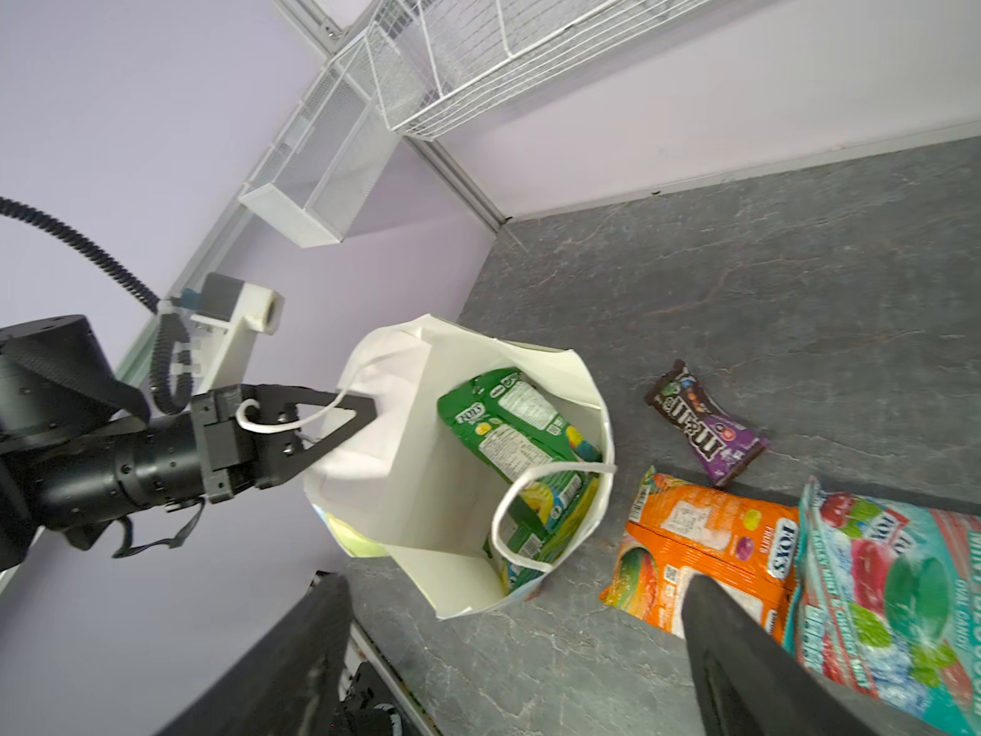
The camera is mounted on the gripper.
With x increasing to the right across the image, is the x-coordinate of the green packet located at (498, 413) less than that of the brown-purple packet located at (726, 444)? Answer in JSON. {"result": "yes"}
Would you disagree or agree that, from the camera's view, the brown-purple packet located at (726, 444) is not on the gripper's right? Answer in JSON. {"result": "disagree"}
